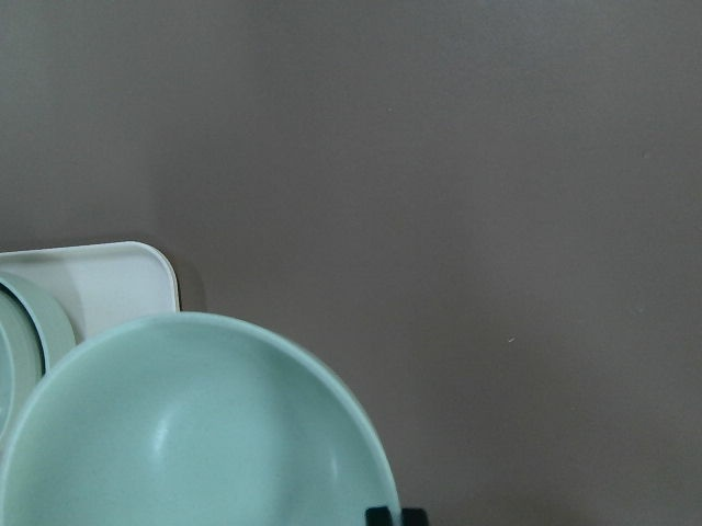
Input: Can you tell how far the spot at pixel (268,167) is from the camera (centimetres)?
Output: ~35.9 centimetres
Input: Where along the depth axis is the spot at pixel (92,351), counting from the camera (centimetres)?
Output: ~19.6 centimetres
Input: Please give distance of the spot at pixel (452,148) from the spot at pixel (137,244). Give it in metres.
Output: ~0.237 metres
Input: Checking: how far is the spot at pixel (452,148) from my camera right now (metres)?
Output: ~0.329 metres
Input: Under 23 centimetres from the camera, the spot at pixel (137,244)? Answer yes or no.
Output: no
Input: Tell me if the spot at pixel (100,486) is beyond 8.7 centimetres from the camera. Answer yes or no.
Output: yes
